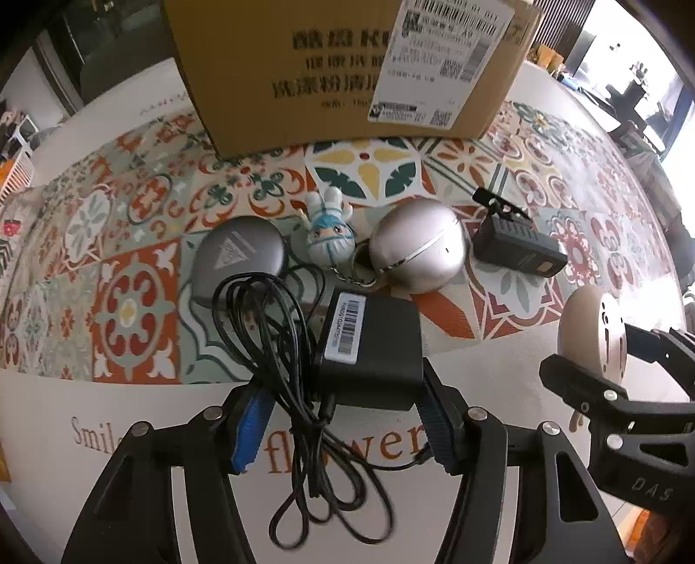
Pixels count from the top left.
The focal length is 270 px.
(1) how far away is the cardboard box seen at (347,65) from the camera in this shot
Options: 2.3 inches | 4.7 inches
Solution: 4.7 inches
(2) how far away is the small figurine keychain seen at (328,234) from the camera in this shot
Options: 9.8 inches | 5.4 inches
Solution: 5.4 inches
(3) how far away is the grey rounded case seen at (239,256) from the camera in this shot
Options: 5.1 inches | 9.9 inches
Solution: 5.1 inches
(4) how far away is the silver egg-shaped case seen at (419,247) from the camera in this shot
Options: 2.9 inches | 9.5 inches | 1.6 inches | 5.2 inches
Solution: 5.2 inches
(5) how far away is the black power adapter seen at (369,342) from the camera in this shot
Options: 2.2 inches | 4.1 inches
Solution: 4.1 inches
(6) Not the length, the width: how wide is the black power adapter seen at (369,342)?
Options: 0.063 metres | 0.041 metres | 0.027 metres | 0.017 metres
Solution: 0.041 metres
